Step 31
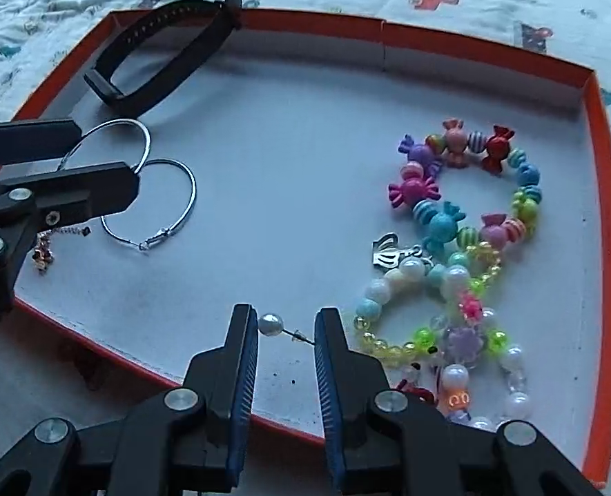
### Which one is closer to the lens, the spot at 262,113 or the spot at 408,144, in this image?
the spot at 408,144

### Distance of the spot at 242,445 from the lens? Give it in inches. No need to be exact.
around 3 inches

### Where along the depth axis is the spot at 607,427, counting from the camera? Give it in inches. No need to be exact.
around 4 inches

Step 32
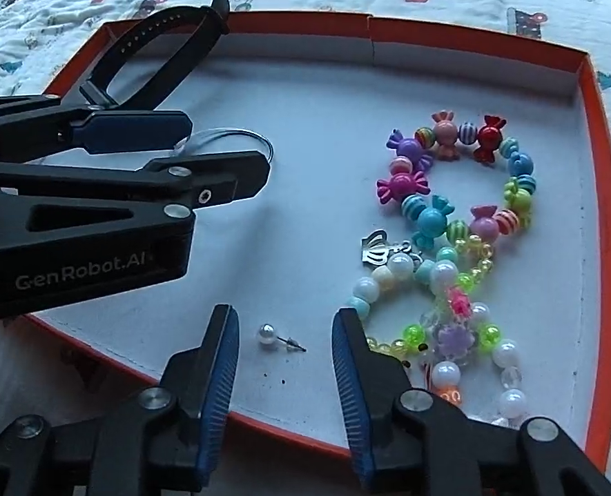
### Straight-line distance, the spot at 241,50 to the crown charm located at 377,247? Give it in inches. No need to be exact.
around 6 inches

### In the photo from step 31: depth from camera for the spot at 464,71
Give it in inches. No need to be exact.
around 8 inches

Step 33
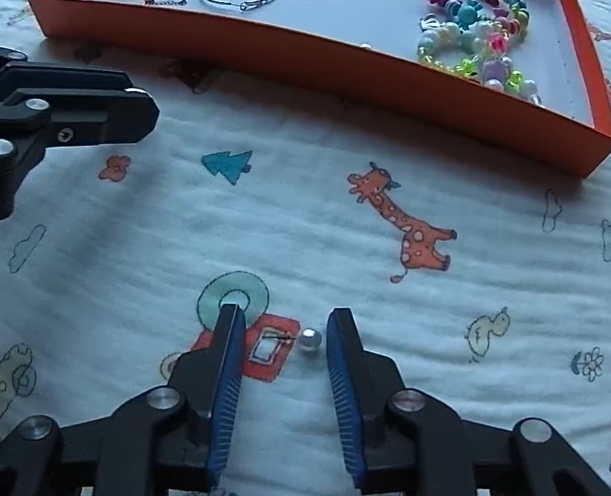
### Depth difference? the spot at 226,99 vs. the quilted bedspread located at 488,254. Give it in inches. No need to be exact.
around 1 inch

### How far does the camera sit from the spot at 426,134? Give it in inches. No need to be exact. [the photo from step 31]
around 7 inches

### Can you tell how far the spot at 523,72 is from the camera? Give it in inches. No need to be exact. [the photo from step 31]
around 7 inches

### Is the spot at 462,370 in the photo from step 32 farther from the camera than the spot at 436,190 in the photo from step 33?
no

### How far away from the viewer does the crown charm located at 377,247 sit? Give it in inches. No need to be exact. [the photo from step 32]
around 6 inches

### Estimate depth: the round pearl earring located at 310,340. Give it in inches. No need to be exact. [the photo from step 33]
around 5 inches

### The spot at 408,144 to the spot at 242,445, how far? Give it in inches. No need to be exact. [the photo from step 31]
around 6 inches

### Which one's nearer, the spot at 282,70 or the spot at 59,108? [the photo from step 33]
the spot at 59,108

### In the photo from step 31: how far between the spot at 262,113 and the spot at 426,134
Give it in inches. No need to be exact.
around 3 inches

